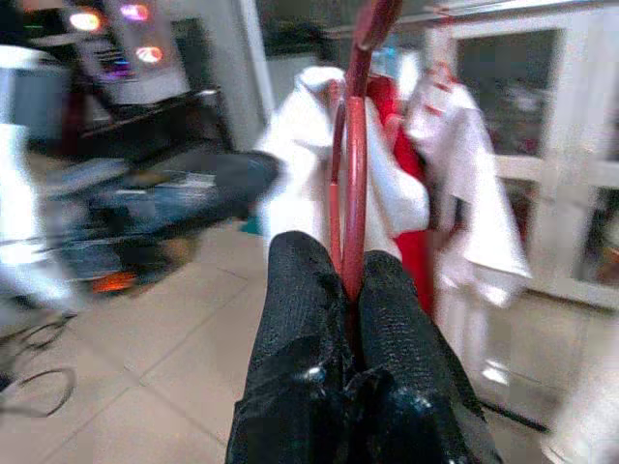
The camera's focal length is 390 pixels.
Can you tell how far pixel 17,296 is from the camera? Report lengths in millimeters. 156 mm
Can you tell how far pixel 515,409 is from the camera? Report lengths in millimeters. 909 mm
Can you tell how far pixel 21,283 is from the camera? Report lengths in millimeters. 152 mm
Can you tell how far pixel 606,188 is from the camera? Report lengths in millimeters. 948 mm
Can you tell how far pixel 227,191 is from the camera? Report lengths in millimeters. 160 mm
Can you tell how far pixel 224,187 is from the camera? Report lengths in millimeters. 160 mm
